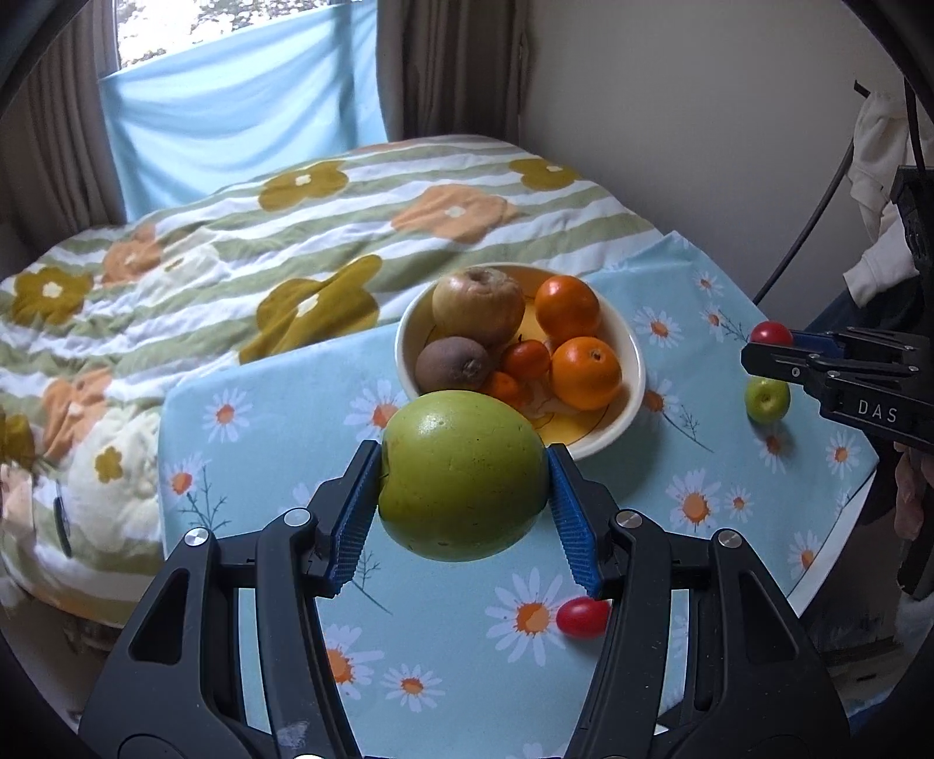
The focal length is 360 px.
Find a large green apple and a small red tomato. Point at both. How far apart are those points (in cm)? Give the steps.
Large green apple: at (465, 465), depth ≈ 9.6 cm
Small red tomato: at (582, 618), depth ≈ 16.3 cm
Offset across the image ≈ 14.3 cm
Depth offset = 16.3 - 9.6 = 6.7 cm
Total distance = sqrt(offset across the image^2 + depth offset^2) = sqrt(14.3^2 + 6.7^2) = 15.8 cm
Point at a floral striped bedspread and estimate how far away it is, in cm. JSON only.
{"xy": [309, 254], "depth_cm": 68.9}
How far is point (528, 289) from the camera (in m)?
0.343
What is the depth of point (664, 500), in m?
0.232
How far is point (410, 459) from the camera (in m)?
0.100
